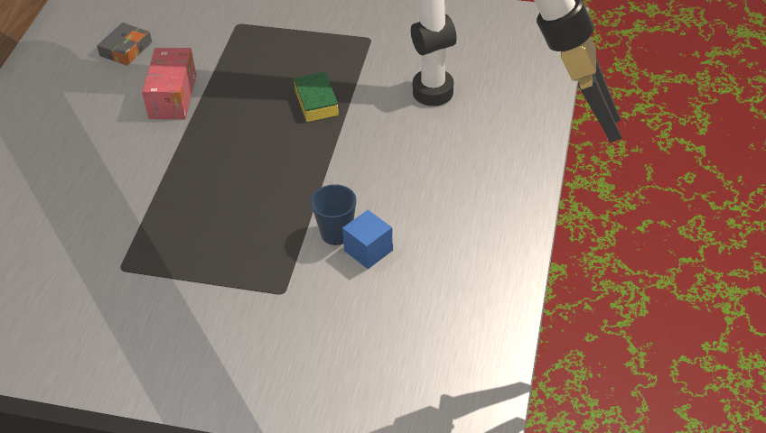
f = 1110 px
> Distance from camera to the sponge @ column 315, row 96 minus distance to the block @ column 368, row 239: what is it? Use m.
The sponge @ column 315, row 96 is 0.28 m farther back.
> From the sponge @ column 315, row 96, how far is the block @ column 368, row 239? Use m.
0.39 m or so.
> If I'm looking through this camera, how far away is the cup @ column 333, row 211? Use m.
1.88 m from the camera.
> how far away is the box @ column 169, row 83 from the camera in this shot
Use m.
The depth is 2.06 m.
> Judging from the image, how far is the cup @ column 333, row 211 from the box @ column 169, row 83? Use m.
I get 0.43 m.
